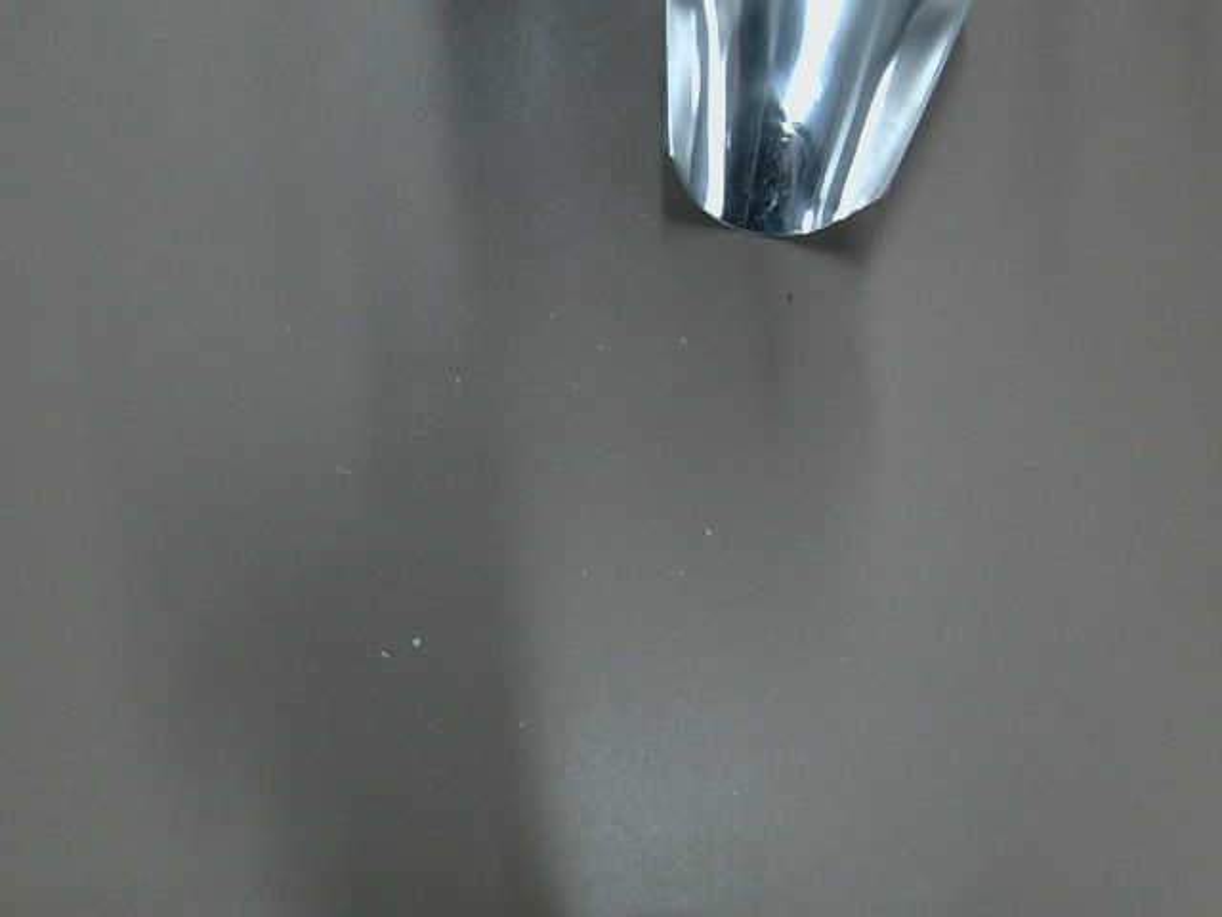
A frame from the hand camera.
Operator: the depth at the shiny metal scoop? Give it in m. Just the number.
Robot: 0.277
